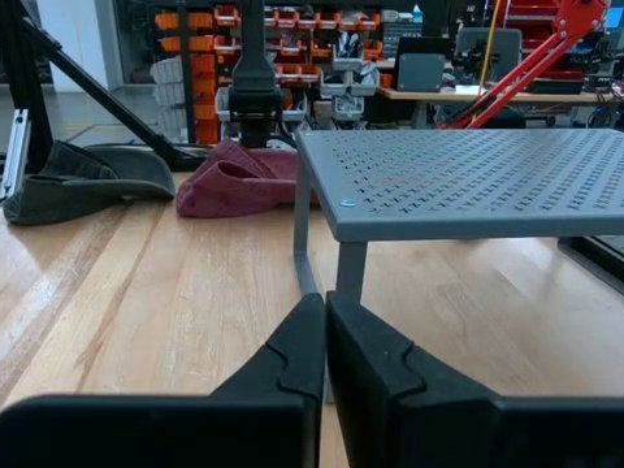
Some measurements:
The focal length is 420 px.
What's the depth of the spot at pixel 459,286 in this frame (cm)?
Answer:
About 43.4 cm.
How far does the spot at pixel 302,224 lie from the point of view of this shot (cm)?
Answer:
It's 45.4 cm away.
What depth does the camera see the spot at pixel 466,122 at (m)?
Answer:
About 0.639 m.
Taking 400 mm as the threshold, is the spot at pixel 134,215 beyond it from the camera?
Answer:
yep
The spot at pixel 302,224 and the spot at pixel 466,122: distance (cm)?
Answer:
Just about 33.9 cm.
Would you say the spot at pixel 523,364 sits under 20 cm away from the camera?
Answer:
nope
